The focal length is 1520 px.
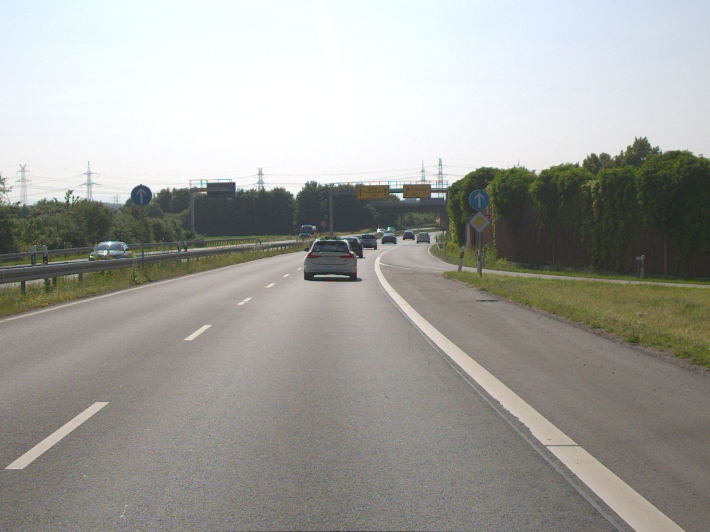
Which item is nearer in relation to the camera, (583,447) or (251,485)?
(251,485)

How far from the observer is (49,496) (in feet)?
28.9

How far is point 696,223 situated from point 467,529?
56669 millimetres

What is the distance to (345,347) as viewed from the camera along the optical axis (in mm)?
20221

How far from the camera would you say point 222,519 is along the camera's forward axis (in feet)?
26.6

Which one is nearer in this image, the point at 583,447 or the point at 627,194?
the point at 583,447

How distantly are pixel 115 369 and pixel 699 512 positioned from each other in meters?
9.34

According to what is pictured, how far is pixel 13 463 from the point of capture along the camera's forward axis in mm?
9989

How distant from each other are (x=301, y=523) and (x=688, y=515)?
215cm

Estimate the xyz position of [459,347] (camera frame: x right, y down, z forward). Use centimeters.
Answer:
(140, 109, 2043)

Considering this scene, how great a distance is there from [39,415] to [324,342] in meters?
8.79

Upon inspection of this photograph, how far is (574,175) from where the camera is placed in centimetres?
7341

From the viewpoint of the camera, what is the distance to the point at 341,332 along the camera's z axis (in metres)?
23.3

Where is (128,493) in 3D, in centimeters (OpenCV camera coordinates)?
(-133, 132, 889)

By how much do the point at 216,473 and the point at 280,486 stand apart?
789 millimetres

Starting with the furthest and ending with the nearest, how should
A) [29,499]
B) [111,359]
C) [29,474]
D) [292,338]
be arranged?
[292,338], [111,359], [29,474], [29,499]

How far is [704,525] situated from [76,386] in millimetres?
8265

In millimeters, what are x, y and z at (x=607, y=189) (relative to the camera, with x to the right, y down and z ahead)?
(11634, -3520, 70333)

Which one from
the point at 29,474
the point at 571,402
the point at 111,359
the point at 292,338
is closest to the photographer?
the point at 29,474

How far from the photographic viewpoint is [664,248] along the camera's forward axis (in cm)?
6565

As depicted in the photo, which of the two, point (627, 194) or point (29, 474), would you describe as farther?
point (627, 194)

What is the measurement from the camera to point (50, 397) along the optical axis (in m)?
14.0

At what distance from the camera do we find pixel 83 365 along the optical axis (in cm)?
1720
